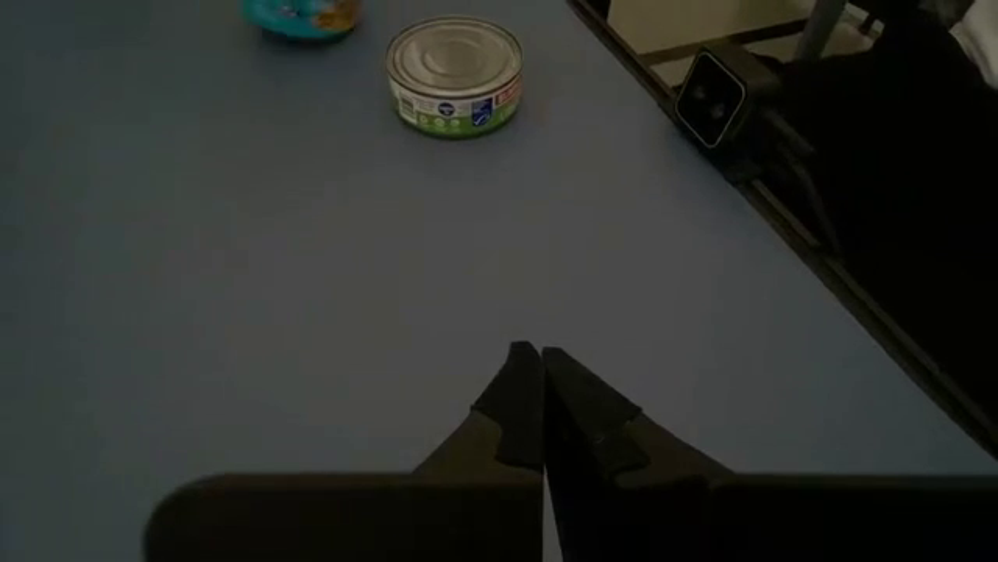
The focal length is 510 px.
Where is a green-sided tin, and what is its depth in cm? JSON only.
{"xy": [456, 55], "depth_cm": 31.1}
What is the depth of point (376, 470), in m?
0.215
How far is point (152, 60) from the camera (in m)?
0.353
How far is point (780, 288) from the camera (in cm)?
26.5
